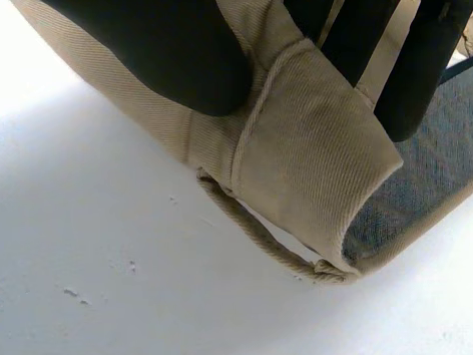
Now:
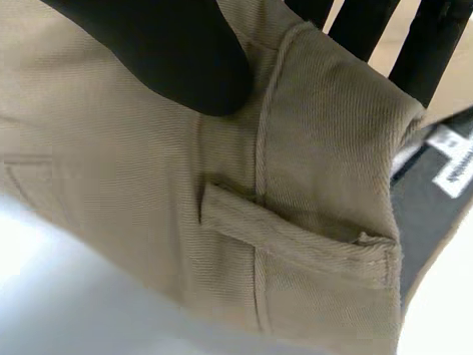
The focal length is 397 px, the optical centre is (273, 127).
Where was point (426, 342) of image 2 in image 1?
out of view
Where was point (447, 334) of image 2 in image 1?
out of view
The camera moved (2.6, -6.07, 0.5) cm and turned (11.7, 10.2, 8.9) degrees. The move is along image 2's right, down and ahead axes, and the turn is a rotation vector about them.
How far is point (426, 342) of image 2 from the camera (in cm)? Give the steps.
Match in image 1: out of view, so can't triangulate
Estimated depth ≈ 19.7 cm
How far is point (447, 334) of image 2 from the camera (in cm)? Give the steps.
Match in image 1: out of view, so can't triangulate
Estimated depth ≈ 20.5 cm
